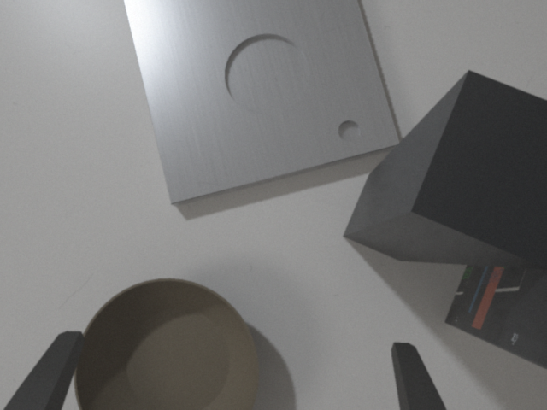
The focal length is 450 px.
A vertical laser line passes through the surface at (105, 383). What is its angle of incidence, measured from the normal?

48 degrees.

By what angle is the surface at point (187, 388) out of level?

0 degrees.

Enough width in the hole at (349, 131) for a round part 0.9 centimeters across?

Yes.

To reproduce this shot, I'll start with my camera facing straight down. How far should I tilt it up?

7 degrees.

